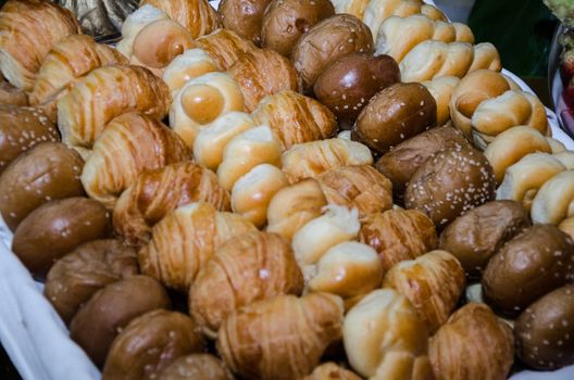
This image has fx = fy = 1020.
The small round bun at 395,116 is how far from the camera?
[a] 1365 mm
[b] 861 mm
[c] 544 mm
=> b
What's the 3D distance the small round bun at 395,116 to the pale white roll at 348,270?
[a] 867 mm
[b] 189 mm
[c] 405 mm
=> b
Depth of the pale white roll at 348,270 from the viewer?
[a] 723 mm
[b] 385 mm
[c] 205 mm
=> a
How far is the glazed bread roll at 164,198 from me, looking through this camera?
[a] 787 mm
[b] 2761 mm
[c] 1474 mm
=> a
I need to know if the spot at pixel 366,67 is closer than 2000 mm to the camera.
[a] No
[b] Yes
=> b
